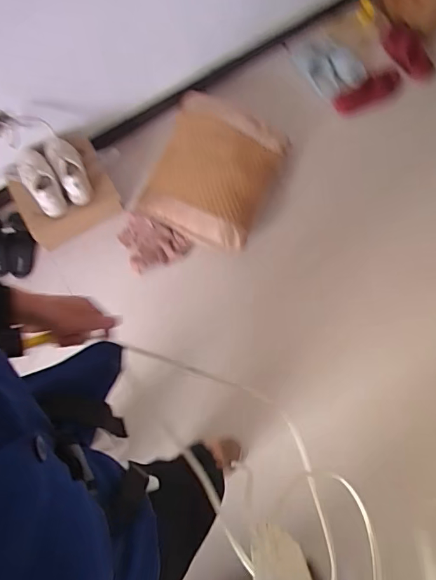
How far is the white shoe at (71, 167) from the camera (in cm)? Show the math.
Opposite edges: (52, 137), (88, 203)
True size parallel to the image plane ~ 24.9 cm
Apparent size = sqrt((88 - 52)**2 + (203 - 137)**2) = 75 px
Focal length ~ 450 px
Distance from the camera = focal length * true size / apparent size = 450 * 24.9 / 75 = 149.4 cm
